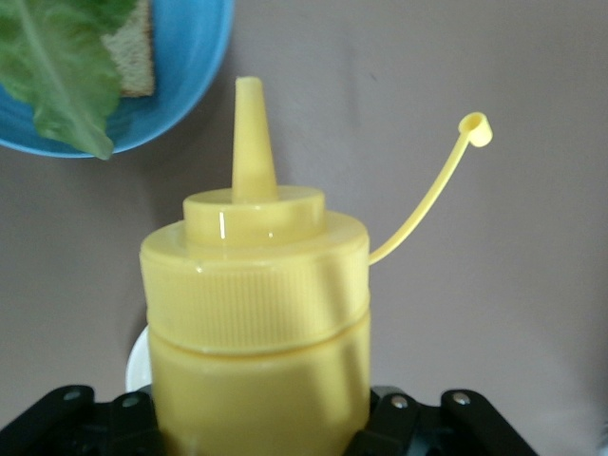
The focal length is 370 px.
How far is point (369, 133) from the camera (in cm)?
28.0
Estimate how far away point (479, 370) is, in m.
0.383
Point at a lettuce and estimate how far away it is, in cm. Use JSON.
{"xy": [58, 68], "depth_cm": 19.9}
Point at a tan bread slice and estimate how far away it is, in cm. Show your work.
Position in the image: (129, 45)
Edges: (109, 49), (152, 47)
Apparent size = sqrt((152 - 109)**2 + (49 - 47)**2) = 43 px
Actual size ~ 2.5 cm
Depth = focal length * actual size / apparent size = 370 * 2.5 / 43 = 21.5 cm
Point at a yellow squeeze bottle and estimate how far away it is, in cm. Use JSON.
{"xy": [256, 284], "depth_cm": 7.6}
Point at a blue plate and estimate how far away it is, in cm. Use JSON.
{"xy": [193, 28], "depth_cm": 22.7}
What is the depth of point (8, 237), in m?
0.261
